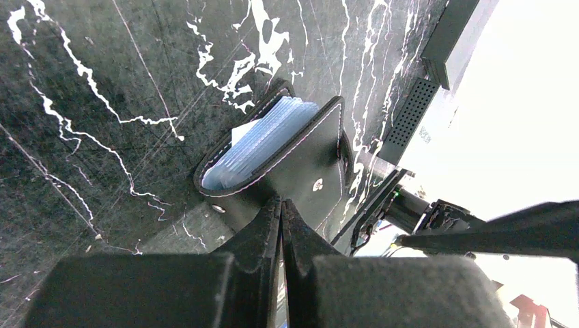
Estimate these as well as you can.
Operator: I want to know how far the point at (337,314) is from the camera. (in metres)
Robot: 0.030 metres
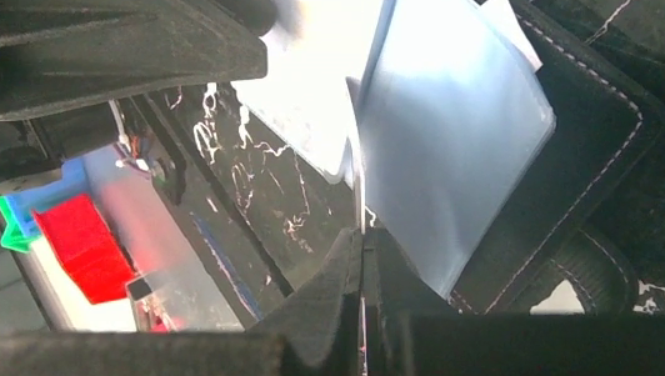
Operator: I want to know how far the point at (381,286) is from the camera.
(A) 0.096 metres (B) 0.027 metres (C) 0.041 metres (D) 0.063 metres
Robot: (A)
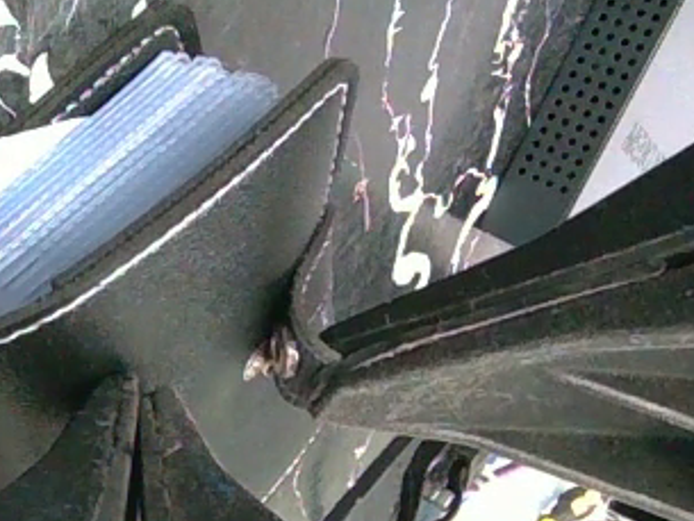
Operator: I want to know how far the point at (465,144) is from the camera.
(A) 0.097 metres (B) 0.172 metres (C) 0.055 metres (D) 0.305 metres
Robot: (D)
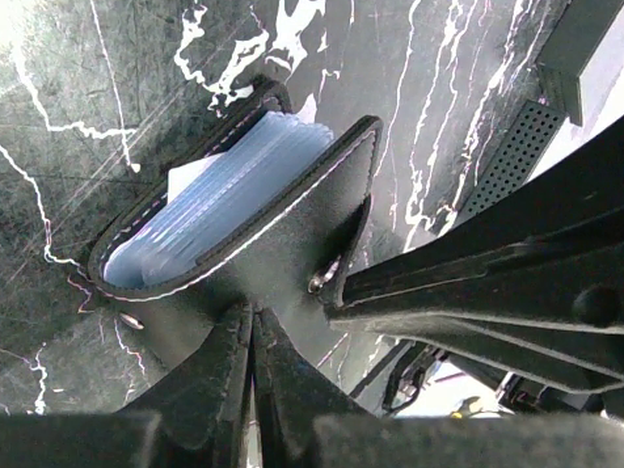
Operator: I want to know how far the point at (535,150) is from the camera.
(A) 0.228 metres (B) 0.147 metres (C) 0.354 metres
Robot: (C)
